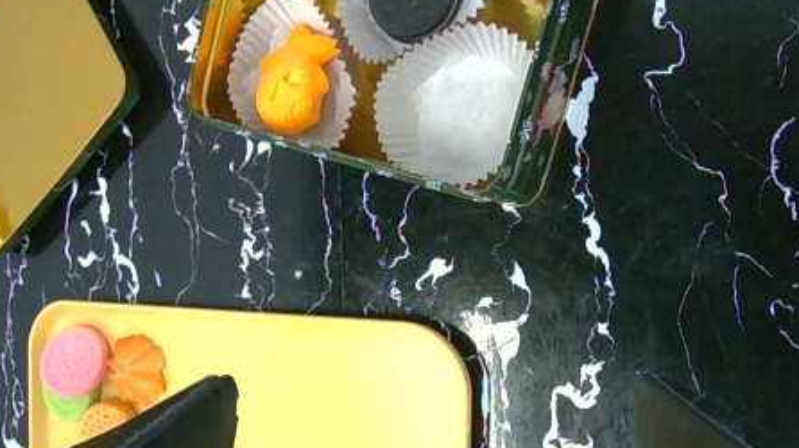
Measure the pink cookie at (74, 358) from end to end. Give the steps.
Physical size: about 4.3 cm
Edge pixels: (74, 327), (74, 396)
Size in pixels = 396 - 327 = 69 px
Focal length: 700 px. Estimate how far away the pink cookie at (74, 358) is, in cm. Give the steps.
Depth = focal length * physical size / size in pixels = 700 * 4.3 / 69 = 43.6 cm
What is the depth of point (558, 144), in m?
0.317
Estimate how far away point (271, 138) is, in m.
0.327
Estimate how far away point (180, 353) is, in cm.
41.3
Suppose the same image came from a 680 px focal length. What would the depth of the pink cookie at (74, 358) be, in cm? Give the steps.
Depth = focal length * physical size / size in pixels = 680 * 4.3 / 69 = 42.4 cm
